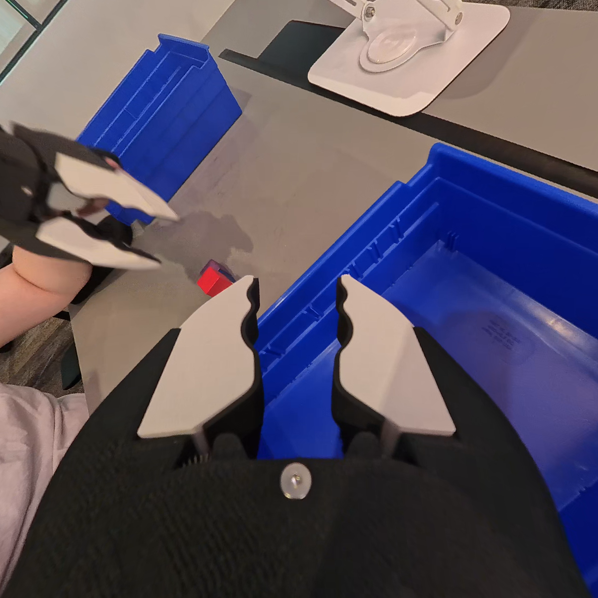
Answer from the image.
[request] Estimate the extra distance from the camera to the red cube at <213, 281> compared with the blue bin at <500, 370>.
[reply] approximately 9.7 cm
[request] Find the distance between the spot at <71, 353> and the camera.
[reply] approximately 67.2 cm
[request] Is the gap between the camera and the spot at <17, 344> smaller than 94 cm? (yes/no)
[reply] no
